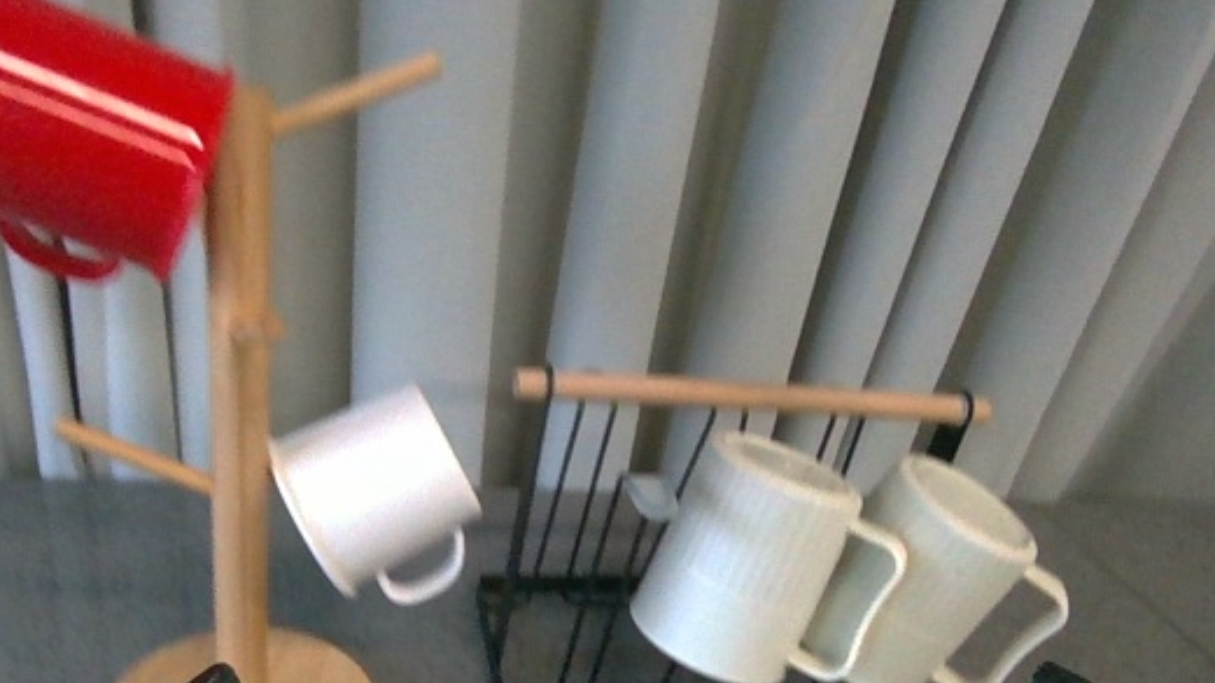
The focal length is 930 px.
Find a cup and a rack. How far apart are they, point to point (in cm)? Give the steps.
Cup: pixel (374, 486), depth ≈ 36.8 cm
Rack: pixel (574, 667), depth ≈ 51.8 cm
Gap across the image ≈ 13.3 cm
Depth gap = 51.8 − 36.8 = 15.0 cm
Total distance = √(gap across the image² + depth gap²) = √(13.3² + 15.0²) = 20.0 cm
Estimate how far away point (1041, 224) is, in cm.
64.8
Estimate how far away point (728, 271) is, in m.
0.614
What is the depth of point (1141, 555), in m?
0.754
